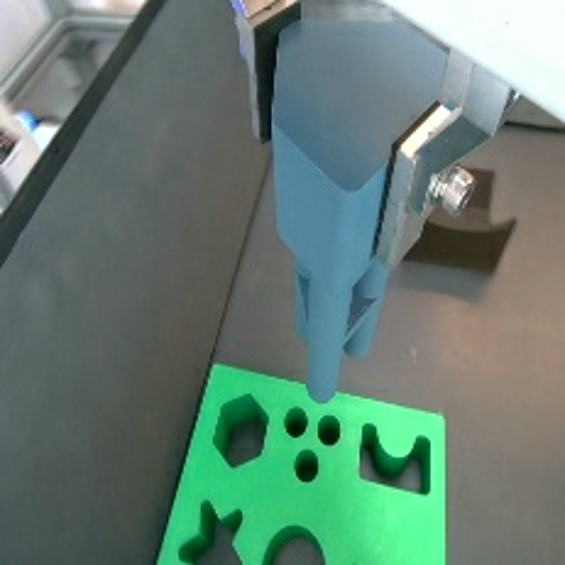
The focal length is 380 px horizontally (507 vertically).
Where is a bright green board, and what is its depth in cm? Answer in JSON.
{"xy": [414, 517], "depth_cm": 32.0}
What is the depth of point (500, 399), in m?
0.412
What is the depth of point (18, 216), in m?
0.349
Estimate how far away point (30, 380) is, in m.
0.318
